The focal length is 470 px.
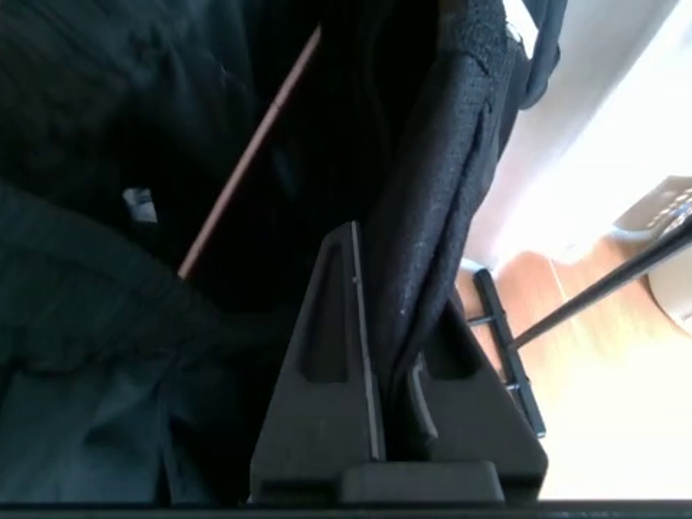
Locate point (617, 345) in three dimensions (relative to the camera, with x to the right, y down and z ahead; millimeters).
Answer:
(635, 200, 1101)

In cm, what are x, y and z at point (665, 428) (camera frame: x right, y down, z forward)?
(69.5, 37.0, 102.5)

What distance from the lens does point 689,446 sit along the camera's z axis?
100.8 centimetres

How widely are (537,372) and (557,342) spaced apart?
0.090m

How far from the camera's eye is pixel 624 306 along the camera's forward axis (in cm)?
113.1

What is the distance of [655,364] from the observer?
107.6 centimetres

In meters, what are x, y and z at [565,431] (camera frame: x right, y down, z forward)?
(0.487, 0.382, 1.042)

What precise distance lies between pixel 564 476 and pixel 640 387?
27.0 cm

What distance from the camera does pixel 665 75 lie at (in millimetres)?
551

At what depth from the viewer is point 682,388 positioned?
1.051 metres

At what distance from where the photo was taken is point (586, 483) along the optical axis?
1001 mm

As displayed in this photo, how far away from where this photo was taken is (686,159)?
77.2 cm

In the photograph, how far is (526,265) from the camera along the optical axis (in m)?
1.180

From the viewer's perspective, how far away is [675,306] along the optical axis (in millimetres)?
1039

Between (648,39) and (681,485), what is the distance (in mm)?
943
